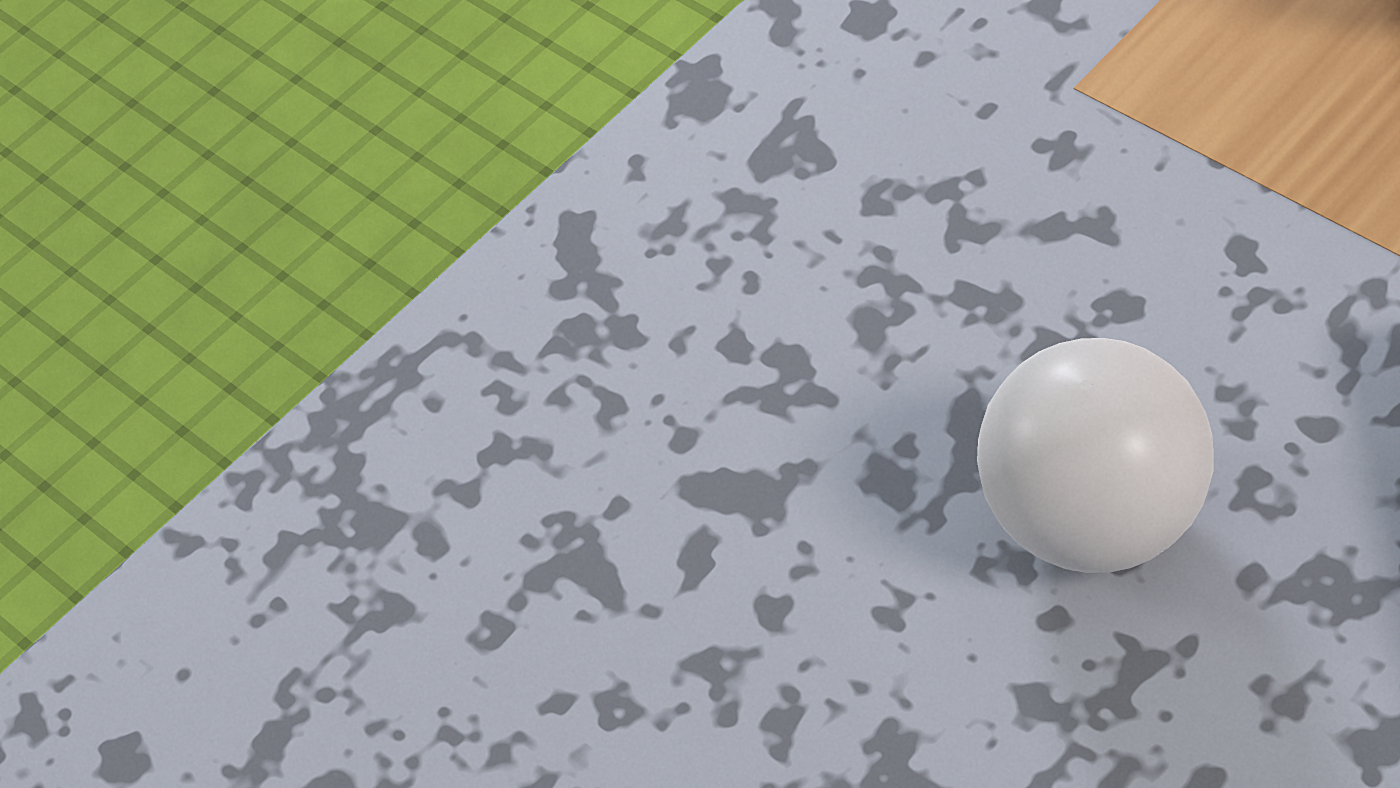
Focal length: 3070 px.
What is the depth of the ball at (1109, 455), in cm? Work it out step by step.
Real size ~ 3.9 cm
Edge pixels: (977, 455), (1212, 455)
Size in pixels = 1212 - 977 = 235 px
Depth = focal length * real size / size in pixels = 3070 * 3.9 / 235 = 50.9 cm
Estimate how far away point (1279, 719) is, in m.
0.51
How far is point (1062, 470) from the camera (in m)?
0.50
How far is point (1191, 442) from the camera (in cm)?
50.7
